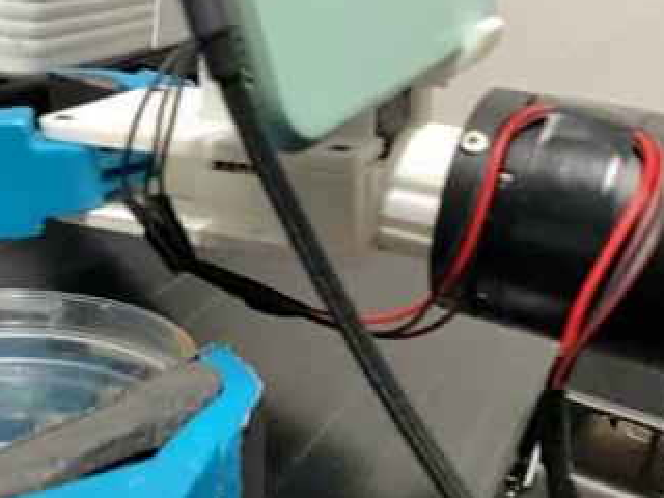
Ranking point (173, 293) and point (474, 438) by depth, the farther comes out as point (173, 293).
Taking depth into account, point (582, 339) and point (474, 438) are 5.9 centimeters apart.
From the viewpoint of this photo, point (586, 467) is 49.8 centimeters away.
Between point (372, 469) and point (34, 75), the greater distance from the camera belongs to point (34, 75).
The straight-line distance between point (173, 293) and point (372, 469) is 10.7 centimeters.
The estimated distance from point (586, 467) to point (343, 210) is 33.8 centimeters.
From where the picture was taken, point (582, 339) is about 19.1 centimeters away.
